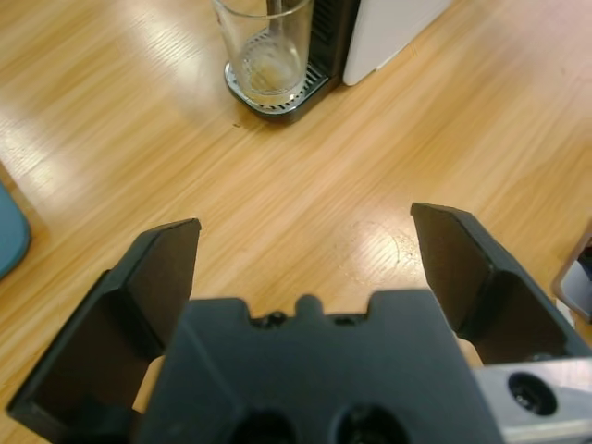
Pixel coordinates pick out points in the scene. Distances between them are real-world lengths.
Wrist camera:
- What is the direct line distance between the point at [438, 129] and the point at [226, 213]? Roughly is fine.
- Around 9 inches.
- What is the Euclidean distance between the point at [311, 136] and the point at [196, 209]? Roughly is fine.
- My estimate is 5 inches.
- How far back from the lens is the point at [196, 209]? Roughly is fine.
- That's 10 inches.
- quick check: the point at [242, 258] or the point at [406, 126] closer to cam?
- That would be the point at [242, 258].
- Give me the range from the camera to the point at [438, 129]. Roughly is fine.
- 11 inches, roughly.
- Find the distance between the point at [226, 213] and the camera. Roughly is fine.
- The camera is 10 inches from the point at [226, 213].
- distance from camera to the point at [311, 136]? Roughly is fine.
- Roughly 11 inches.
